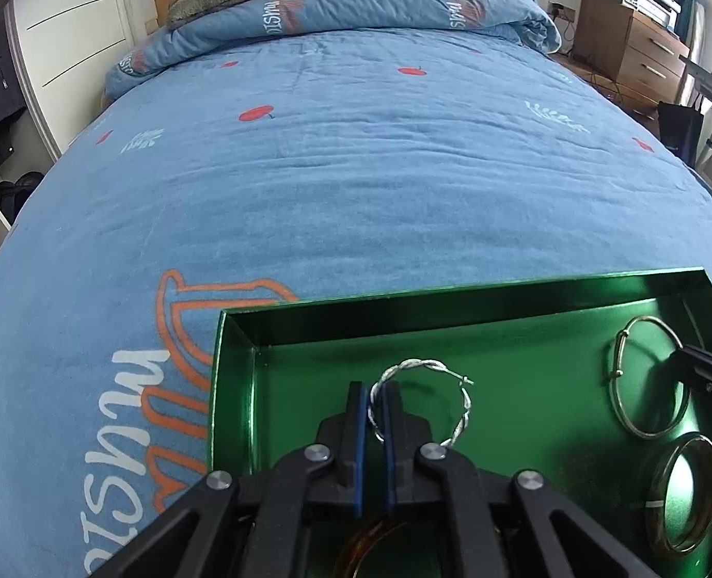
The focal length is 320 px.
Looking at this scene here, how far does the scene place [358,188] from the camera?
0.214m

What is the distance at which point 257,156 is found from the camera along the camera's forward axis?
0.827ft

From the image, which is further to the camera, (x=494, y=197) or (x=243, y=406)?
(x=494, y=197)

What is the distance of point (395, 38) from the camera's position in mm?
584

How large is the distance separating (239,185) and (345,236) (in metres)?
0.107

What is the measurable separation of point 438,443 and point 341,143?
0.241 meters

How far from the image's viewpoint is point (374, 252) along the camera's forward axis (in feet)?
0.576

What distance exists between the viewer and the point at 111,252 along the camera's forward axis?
201 millimetres

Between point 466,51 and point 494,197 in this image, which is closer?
point 494,197

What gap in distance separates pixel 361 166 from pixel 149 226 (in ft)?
0.572

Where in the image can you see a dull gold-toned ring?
(685, 496)

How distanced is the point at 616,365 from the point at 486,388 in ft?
0.256

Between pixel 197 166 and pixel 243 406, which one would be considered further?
pixel 197 166

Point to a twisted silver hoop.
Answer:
(420, 402)

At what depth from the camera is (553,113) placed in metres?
0.326

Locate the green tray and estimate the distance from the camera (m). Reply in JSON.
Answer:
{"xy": [481, 289], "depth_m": 0.118}

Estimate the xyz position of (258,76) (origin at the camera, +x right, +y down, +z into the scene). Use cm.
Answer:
(-17.0, -36.5, 43.5)

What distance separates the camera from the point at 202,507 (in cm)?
5.0

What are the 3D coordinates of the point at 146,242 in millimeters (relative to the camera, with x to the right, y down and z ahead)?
(-159, -37, 200)

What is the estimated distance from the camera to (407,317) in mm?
130
